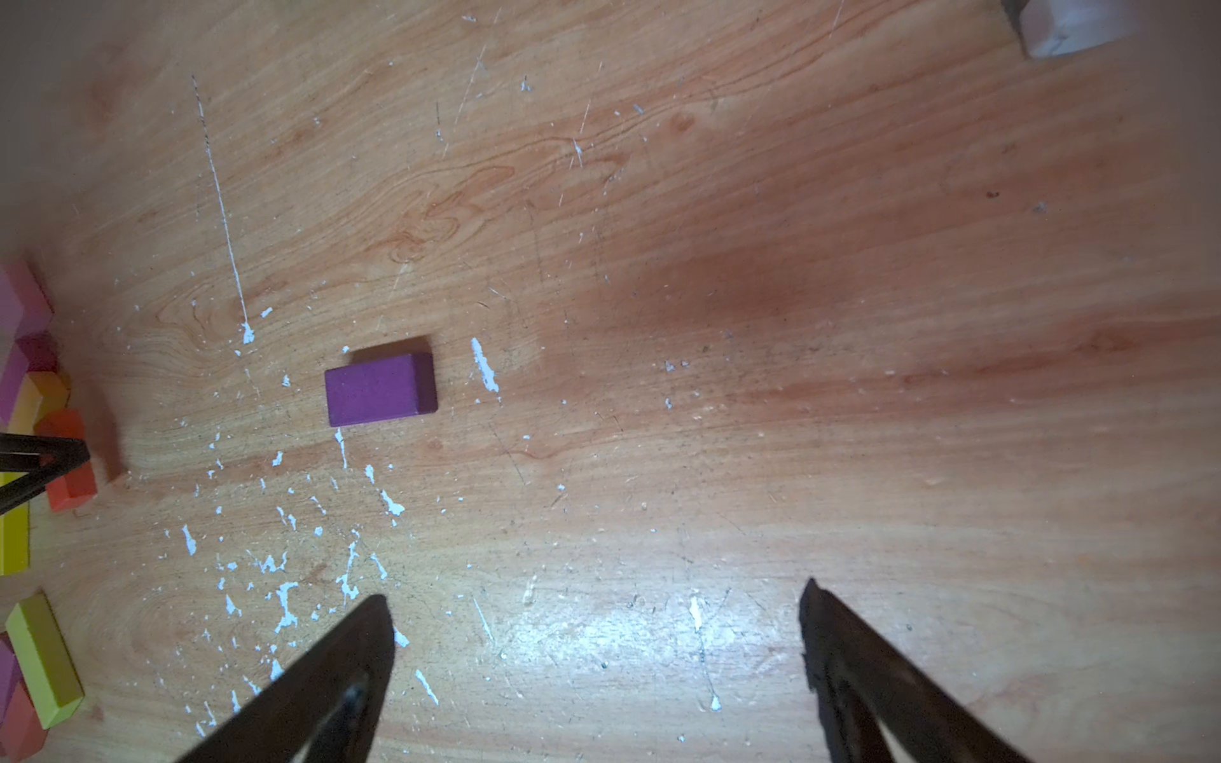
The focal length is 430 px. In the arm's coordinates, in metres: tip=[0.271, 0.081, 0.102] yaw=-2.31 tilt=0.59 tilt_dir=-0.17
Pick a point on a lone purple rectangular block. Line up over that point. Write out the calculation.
Lone purple rectangular block: pixel (381, 390)
Going straight down, the gripper lands at: (673, 507)
Offset right in the image ~ -0.144 m
Offset up in the image ~ 0.045 m
Image right, in the arm's axes = (cos(yaw), sin(yaw)) = (cos(-2.31), sin(-2.31)) = (-0.674, -0.739)
Image up, in the arm's axes = (-sin(yaw), cos(yaw)) = (0.739, -0.674)
Move = offset right * image right + offset up * image up = -0.144 * (-0.674, -0.739) + 0.045 * (0.739, -0.674) = (0.130, 0.076) m
Target = tip + move = (0.271, 0.081) + (0.130, 0.076) = (0.401, 0.157) m
Distance to move = sqrt(0.130**2 + 0.076**2) = 0.151 m
Lined up to begin with (within 0.02 m)? 0.151 >= 0.02, so no
